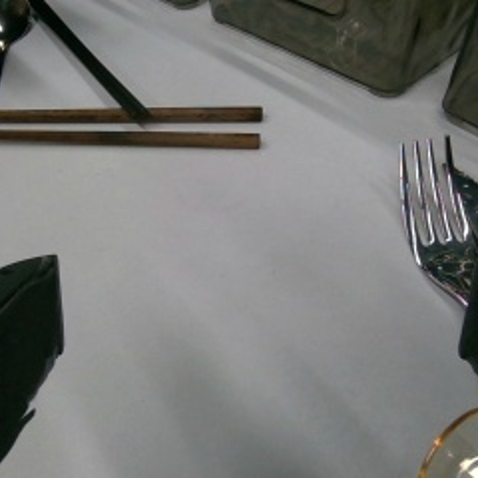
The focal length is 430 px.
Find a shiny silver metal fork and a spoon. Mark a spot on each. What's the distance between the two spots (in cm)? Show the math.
Shiny silver metal fork: at (441, 239), depth ≈ 16.3 cm
Spoon: at (6, 24), depth ≈ 31.7 cm
Offset across the image ≈ 28.7 cm
Depth offset = 31.7 - 16.3 = 15.4 cm
Straight-line distance = √(offset across the image² + depth offset²) = √(28.7² + 15.4²) = 32.6 cm
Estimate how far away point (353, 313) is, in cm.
15.1
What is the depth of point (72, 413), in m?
0.14
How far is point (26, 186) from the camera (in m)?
0.22
